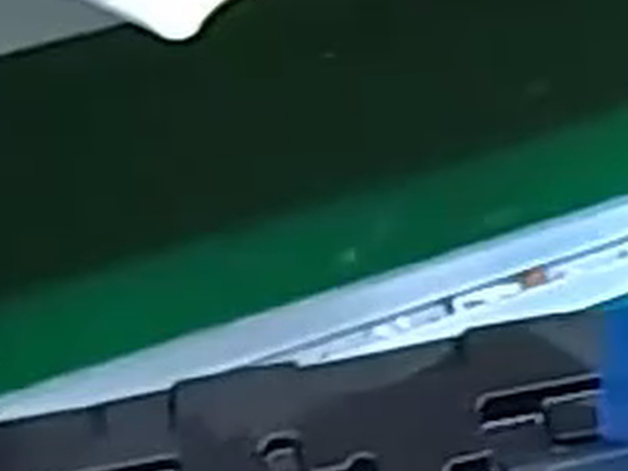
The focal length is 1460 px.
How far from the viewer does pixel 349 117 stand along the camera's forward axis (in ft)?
2.345

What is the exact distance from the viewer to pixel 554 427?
1.230ft

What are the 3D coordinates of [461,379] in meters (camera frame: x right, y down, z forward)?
(0.038, 0.037, 0.376)

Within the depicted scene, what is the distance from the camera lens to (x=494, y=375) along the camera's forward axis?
378 millimetres

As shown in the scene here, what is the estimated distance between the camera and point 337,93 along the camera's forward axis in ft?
2.333

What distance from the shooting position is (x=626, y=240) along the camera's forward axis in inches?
23.82

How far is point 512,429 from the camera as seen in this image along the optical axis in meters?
0.371

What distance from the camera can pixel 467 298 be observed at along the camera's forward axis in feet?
1.908

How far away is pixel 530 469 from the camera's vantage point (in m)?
0.366

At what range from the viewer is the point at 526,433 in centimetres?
37.2
